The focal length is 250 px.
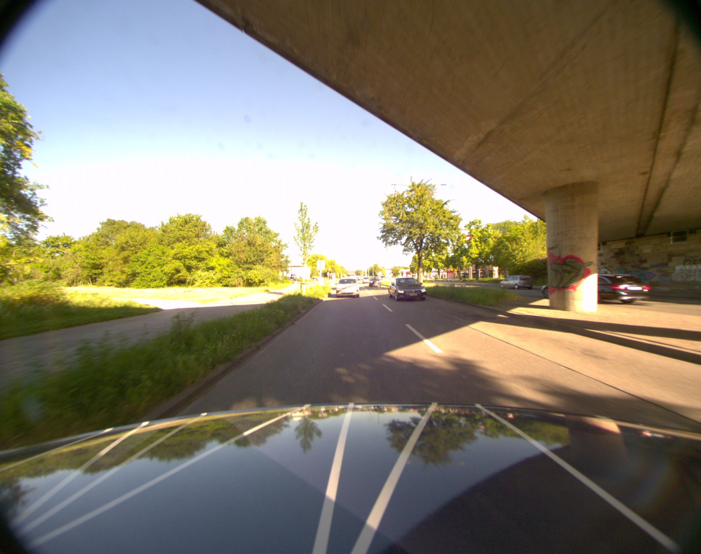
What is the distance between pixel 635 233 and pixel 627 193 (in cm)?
1536

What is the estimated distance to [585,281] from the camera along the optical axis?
26.7 feet

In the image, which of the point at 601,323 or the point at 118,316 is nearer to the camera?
the point at 601,323

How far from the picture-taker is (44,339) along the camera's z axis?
628cm

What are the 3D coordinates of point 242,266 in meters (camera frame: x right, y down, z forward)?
(-16.42, -1.97, 36.90)

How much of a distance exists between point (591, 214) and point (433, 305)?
7.09m

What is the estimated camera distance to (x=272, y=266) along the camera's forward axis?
37.1 meters

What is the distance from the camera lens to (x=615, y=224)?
1519 centimetres

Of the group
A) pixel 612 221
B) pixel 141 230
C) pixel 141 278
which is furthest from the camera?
pixel 141 230

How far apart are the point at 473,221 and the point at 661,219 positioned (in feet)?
134

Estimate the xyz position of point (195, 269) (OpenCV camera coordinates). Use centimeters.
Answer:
(-2186, -143, 3431)

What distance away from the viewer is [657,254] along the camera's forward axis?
19.2 m

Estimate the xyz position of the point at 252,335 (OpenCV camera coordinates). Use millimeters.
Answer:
(-2513, 1407, 6243)

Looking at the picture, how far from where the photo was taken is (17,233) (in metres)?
10.3

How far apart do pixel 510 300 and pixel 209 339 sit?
40.4 feet

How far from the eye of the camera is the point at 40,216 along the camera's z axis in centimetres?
1030

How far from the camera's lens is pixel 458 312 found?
34.3 ft

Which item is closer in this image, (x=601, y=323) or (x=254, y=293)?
(x=601, y=323)

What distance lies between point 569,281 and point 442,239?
14.1 metres

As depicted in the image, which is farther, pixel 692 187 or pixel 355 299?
pixel 355 299

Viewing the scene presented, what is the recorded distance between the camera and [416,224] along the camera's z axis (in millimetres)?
22917

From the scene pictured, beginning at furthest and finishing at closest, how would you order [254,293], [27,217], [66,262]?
[66,262], [254,293], [27,217]

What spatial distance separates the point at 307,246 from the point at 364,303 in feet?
18.7
